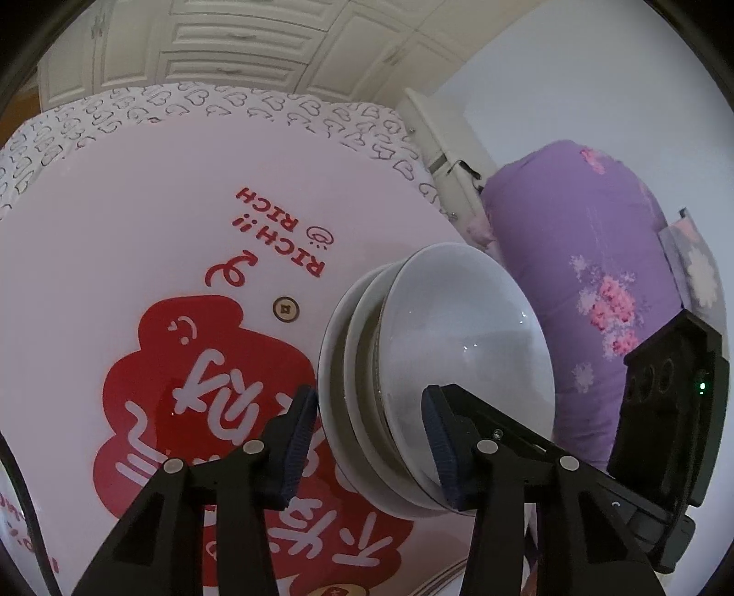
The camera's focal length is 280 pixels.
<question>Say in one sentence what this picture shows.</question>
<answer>A black gripper is positioned around a tilted stack of white bowls above a pale surface printed with red designs.</answer>
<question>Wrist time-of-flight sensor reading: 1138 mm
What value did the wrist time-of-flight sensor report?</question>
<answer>The wrist time-of-flight sensor reported 1138 mm.</answer>
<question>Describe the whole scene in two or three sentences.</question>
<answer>Black gripper fingers are at a stack of white dishes over a pale, rounded surface with red shapes and lettering, edged by a heart-patterned cloth. White cabinets with drawers stand in the background. A purple floral fabric item is on the right, in front of a pale wall.</answer>
<question>what's the real distance the round white table at (138, 229) to the purple flowered quilt roll at (597, 252)
Give it in millimetres. Leave out the unit.</question>
<answer>519</answer>
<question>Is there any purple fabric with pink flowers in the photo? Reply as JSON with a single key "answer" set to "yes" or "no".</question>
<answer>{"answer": "yes"}</answer>
<question>Given the purple flowered quilt roll at (597, 252) and the spot at (300, 493), return the one farther from the camera.</question>
<answer>purple flowered quilt roll at (597, 252)</answer>
